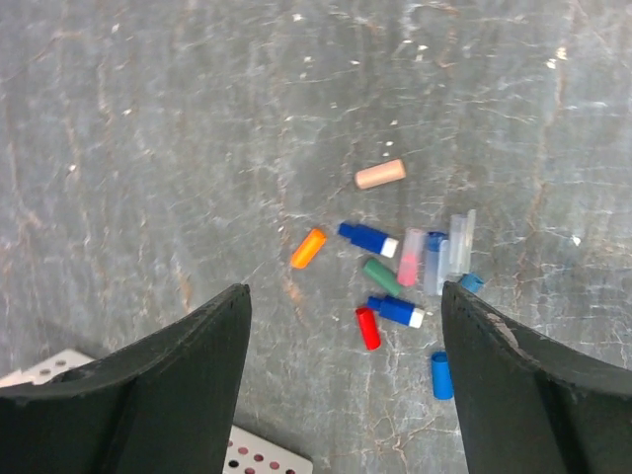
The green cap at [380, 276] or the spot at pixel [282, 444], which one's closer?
Should be the green cap at [380, 276].
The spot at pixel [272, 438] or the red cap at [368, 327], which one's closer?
Should be the red cap at [368, 327].
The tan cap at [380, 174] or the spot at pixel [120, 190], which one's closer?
Should be the tan cap at [380, 174].
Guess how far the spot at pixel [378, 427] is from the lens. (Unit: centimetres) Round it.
It's 34 cm away.
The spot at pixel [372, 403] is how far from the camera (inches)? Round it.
Roughly 13 in.
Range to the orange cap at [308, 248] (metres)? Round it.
Approximately 0.31 m.
